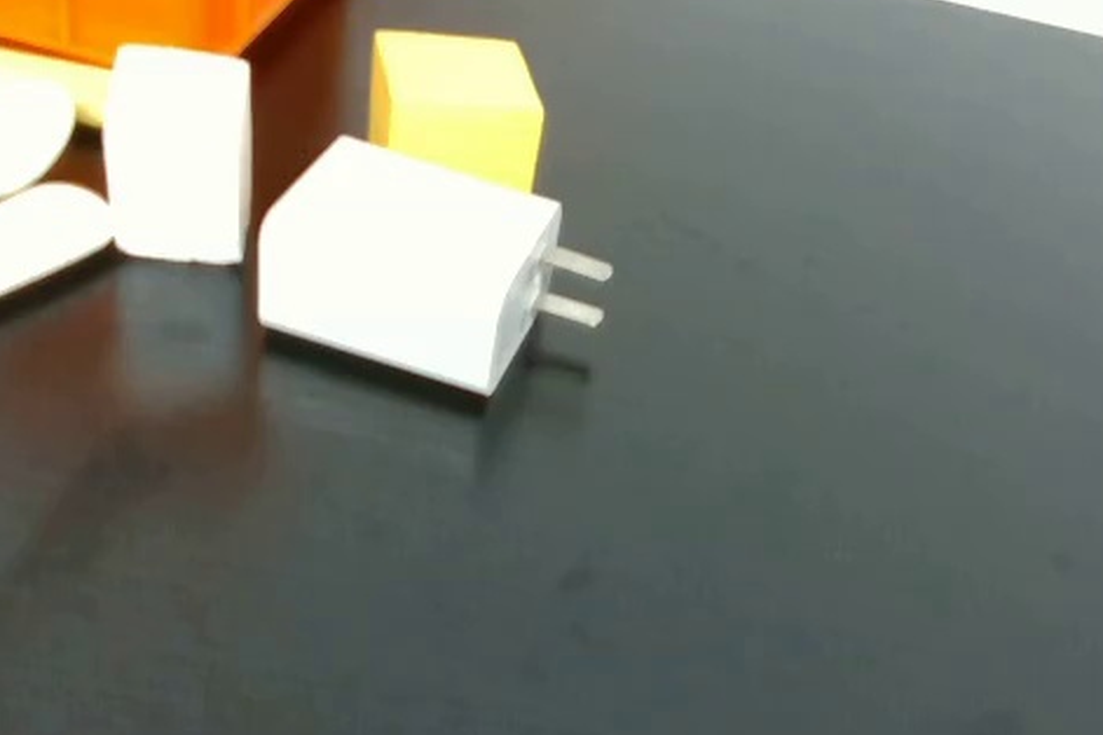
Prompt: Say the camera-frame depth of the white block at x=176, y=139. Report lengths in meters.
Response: 0.301 m

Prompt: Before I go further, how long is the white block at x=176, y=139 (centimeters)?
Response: 4.6 cm

